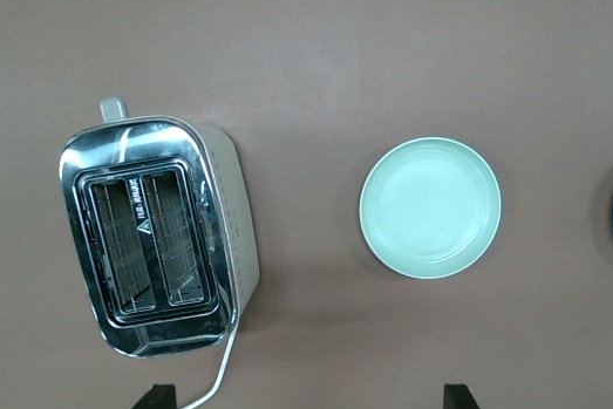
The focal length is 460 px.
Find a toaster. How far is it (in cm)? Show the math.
Position in the image: (157, 206)
Edge pixels: (137, 119), (191, 349)
Size in the image = √((191 − 137)² + (349 − 119)²) = 236 px
Physical size ≈ 24.2 cm
Depth = focal length × physical size ÷ size in the image = 460 × 24.2 ÷ 236 = 47.2 cm
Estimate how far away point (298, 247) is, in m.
0.65
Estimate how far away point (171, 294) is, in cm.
47.8
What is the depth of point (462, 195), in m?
0.64
